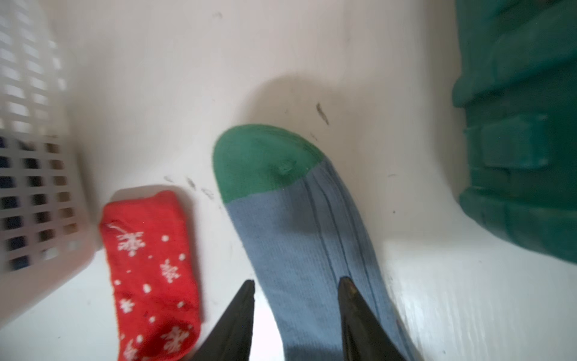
**Question:** How far would my fingertips travel in a straight line to get to the blue-grey sock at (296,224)? Use a full sentence.
**Answer:** The gap between the jaw tips and the blue-grey sock is about 3.3 cm.

